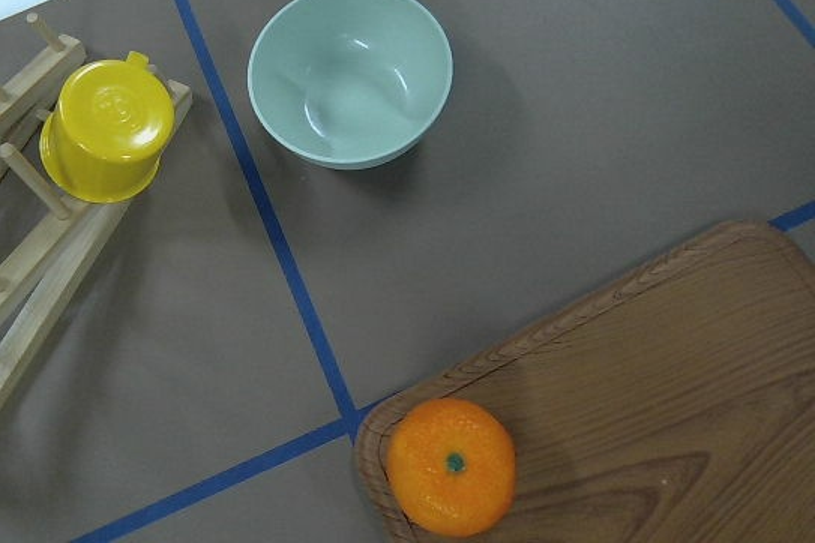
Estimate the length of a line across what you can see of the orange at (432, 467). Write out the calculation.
Real span ≈ 6.6 cm
Edge pixels: (386, 467), (514, 467)
Apparent span = 514 - 386 = 128 px
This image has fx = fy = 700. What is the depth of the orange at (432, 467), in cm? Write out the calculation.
Distance from the camera = focal length * real span / apparent span = 700 * 6.6 / 128 = 36.1 cm
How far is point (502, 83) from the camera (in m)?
0.505
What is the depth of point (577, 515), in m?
0.391
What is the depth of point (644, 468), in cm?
39.5
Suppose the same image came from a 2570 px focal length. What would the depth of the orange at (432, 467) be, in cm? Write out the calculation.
Distance from the camera = focal length * real span / apparent span = 2570 * 6.6 / 128 = 132.5 cm
